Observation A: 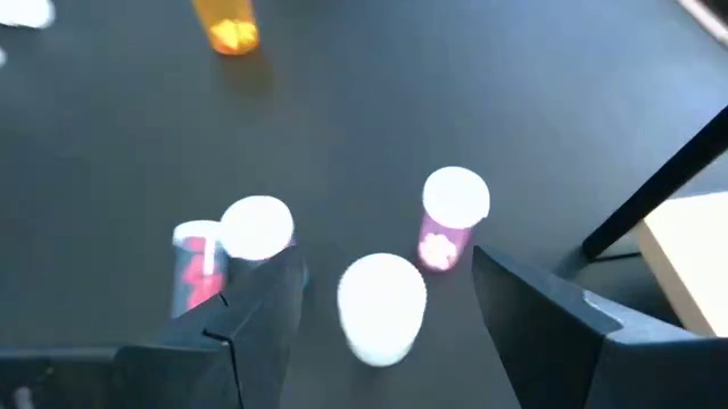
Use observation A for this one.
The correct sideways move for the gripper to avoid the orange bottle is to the right.
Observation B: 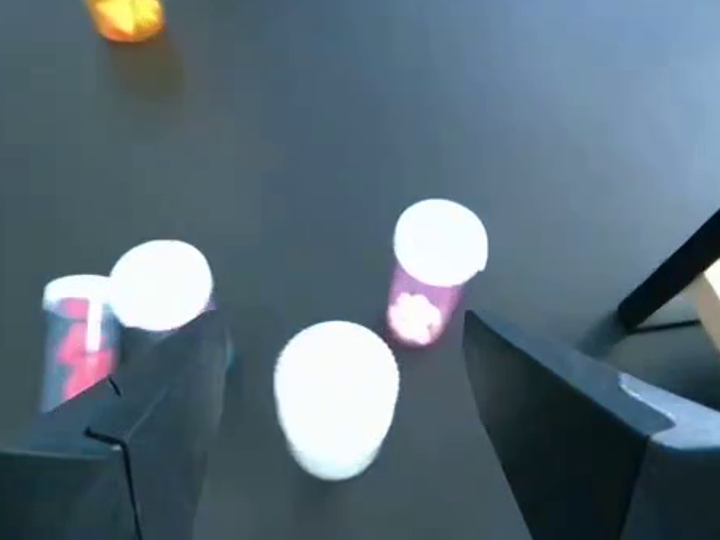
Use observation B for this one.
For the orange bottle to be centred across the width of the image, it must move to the right.
